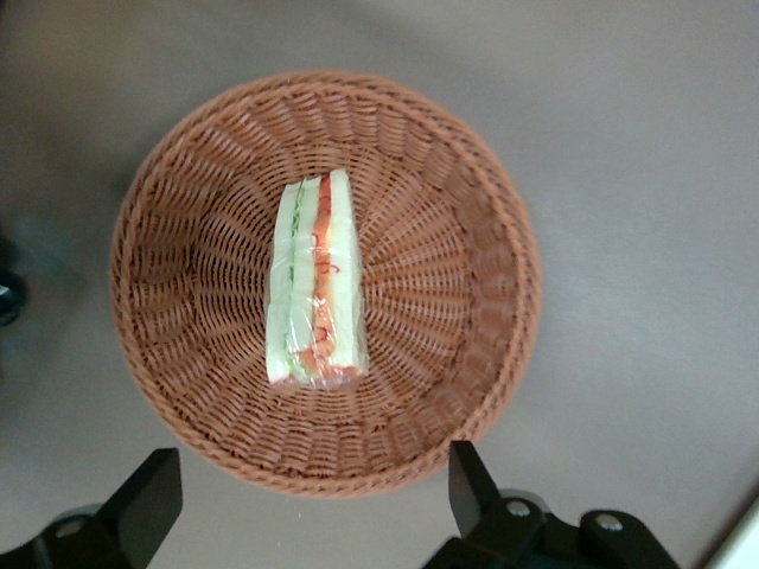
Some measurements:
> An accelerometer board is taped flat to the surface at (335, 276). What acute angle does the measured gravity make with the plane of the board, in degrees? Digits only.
41
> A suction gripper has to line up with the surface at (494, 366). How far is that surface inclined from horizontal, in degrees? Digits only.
66
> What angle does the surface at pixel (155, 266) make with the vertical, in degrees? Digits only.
29
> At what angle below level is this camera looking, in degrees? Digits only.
81
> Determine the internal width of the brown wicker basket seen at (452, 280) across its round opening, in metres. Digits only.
0.274
